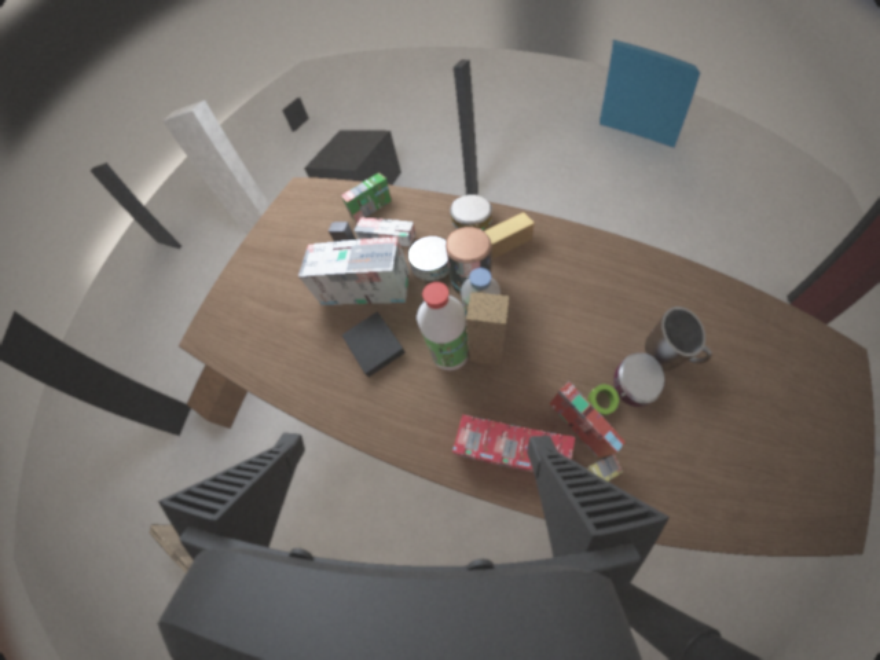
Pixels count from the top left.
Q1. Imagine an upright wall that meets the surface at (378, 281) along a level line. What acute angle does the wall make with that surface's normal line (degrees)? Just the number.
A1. 90

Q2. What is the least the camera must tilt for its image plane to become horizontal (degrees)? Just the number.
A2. 27

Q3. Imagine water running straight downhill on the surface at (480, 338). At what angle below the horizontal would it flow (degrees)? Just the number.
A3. 90

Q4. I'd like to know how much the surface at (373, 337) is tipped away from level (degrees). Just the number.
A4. 0

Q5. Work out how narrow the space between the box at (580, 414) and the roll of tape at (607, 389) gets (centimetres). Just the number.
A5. 2.4

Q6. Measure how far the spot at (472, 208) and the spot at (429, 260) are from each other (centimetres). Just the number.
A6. 15.4

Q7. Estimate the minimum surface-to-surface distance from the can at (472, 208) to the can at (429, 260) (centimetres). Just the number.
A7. 5.4

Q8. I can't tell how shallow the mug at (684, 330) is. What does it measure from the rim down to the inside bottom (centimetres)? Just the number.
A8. 7.7

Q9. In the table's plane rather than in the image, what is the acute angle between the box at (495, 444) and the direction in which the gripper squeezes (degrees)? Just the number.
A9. 16

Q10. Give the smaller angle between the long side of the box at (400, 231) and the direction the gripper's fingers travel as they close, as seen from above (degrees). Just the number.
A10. 15

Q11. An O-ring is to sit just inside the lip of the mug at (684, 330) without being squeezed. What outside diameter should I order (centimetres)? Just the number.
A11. 7.8

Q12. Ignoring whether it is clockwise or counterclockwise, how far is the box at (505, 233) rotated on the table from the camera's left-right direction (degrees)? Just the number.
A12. 30

